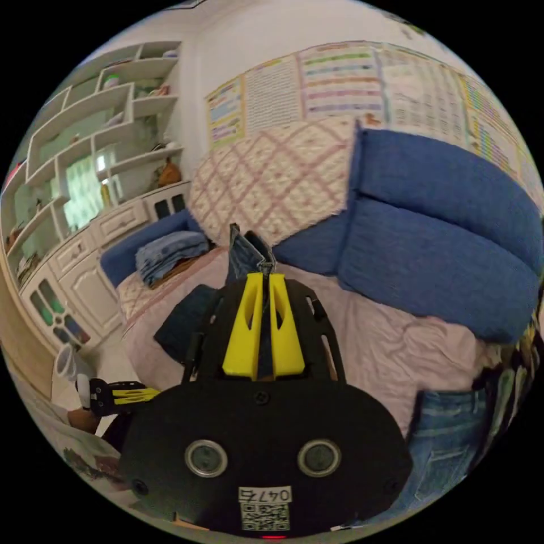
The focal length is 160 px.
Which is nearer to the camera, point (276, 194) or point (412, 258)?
point (412, 258)

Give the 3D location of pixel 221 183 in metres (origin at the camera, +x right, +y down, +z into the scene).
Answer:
(-0.336, -0.609, 0.909)

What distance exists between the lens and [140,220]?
1233 millimetres

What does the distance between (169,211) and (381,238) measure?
197.9 cm

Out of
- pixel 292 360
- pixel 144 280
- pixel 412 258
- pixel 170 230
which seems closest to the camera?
pixel 292 360

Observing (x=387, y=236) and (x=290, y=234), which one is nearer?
(x=387, y=236)

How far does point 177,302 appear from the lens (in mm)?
743

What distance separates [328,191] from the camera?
1.945ft

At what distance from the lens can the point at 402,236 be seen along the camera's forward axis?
0.47m

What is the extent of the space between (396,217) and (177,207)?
2024 mm

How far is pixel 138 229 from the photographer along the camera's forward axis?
126.4 centimetres

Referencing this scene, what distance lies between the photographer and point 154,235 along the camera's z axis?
109.7 centimetres

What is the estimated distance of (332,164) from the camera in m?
0.55

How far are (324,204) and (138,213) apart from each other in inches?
67.14

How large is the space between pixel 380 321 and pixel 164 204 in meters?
2.11

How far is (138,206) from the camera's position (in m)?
1.16

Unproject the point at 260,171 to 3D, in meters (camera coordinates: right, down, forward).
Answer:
(-0.063, -0.540, 0.715)

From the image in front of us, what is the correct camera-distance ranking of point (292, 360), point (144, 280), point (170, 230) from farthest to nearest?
point (170, 230), point (144, 280), point (292, 360)

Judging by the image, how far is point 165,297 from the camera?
78.1cm

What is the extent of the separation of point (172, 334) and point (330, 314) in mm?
645

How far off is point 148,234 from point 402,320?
5.790 ft

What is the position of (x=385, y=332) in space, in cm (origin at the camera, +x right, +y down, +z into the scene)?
(44.0, 22.1, 50.5)

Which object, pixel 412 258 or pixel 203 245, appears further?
pixel 203 245
